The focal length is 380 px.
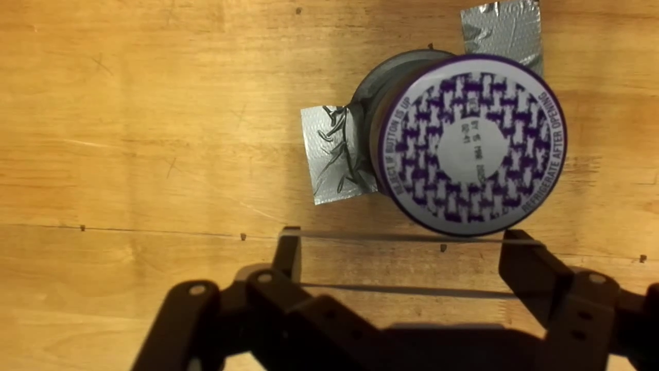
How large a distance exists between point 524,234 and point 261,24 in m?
0.214

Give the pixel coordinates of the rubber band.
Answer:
(411, 291)

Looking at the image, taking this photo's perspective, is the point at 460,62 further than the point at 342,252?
No

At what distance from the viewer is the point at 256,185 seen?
0.287 metres

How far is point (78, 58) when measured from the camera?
280 millimetres

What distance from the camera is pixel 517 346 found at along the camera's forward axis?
8.9 cm

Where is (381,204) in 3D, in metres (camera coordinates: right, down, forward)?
(0.037, 0.013, 0.281)

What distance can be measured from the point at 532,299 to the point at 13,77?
14.56 inches

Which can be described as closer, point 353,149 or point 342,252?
point 353,149

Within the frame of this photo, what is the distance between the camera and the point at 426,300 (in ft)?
0.966

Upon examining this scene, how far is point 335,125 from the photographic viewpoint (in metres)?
0.271

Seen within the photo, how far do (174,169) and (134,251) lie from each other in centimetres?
7.9

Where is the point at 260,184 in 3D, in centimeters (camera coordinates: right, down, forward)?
(-5.4, -0.2, 28.7)

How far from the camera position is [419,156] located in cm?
13.5

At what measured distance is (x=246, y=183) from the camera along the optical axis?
287 mm

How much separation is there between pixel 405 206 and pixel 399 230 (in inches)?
5.85

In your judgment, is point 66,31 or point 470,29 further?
point 66,31

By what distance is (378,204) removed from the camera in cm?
28.1
